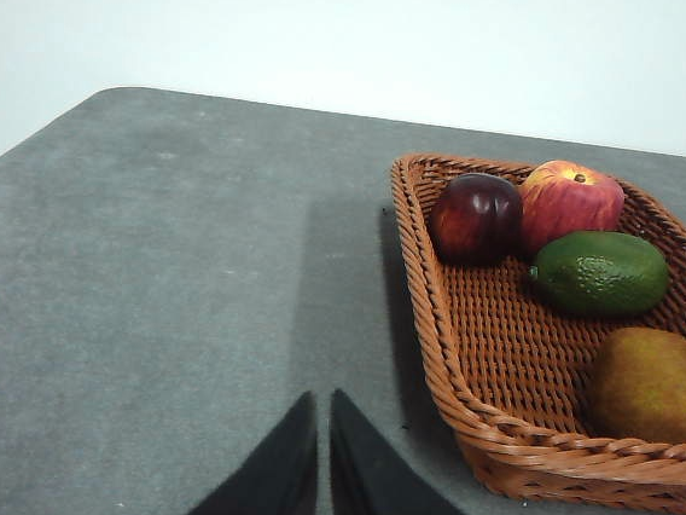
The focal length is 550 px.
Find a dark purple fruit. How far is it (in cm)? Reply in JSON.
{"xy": [475, 217], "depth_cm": 36.2}
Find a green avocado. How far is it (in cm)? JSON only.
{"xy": [599, 272], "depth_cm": 32.5}
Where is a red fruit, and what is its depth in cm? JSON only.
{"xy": [569, 202], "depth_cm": 36.3}
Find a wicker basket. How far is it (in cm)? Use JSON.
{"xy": [509, 438], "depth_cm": 19.5}
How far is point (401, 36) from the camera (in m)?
0.654
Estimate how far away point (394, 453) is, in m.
0.093
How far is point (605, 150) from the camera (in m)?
0.709
